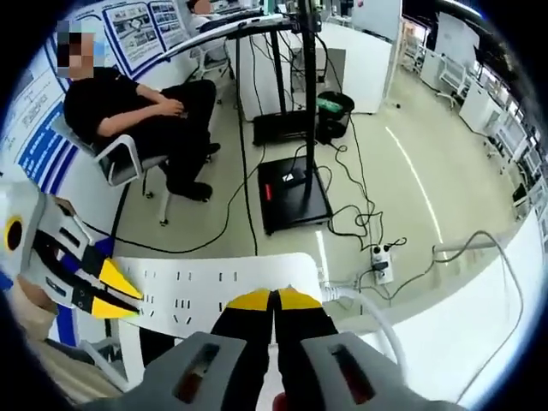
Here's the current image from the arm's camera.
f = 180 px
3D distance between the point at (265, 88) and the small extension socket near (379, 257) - 135.3 cm
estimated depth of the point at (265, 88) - 115.0 cm
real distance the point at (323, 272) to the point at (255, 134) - 105.3 cm
